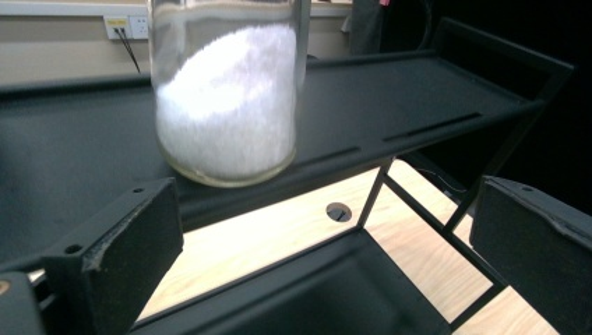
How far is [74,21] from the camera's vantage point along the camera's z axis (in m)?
1.480

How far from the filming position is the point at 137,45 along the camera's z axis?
1696 mm

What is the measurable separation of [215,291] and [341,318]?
16.7 cm

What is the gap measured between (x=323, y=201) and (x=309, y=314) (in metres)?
0.217

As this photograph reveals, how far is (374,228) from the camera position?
0.529 m

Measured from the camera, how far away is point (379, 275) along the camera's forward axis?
450 mm

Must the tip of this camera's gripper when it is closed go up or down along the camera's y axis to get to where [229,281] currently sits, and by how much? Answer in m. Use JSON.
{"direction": "down", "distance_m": 0.145}

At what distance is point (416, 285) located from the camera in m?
0.448

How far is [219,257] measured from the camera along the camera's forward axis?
0.437m

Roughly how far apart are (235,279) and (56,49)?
172.3 centimetres

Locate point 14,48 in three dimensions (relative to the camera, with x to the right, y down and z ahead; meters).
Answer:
(-1.317, -0.560, 1.411)

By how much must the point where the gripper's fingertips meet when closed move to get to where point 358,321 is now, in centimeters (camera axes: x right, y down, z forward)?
(7.0, 19.2, 27.7)

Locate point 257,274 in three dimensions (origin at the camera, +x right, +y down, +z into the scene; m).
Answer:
(-0.054, 0.147, 0.419)

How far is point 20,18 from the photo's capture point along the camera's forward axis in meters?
1.373

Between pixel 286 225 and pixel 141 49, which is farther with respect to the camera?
pixel 141 49

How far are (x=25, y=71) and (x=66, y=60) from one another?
0.587 ft

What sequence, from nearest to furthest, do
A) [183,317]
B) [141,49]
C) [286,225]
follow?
[183,317]
[286,225]
[141,49]

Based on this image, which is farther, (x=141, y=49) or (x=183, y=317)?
(x=141, y=49)

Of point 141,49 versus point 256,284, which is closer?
point 256,284

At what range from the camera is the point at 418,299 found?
42.8 centimetres

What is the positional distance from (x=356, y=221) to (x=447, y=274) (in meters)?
0.161

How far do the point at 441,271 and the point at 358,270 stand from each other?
13.8 cm

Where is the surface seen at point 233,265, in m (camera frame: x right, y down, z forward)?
(-0.089, 0.139, 0.430)

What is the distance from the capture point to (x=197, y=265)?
421 millimetres

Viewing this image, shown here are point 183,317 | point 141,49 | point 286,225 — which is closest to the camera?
point 183,317

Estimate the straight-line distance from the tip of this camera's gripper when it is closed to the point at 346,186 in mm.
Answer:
501

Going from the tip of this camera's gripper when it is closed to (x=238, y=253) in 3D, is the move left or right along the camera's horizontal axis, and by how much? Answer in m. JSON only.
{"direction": "left", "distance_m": 0.095}
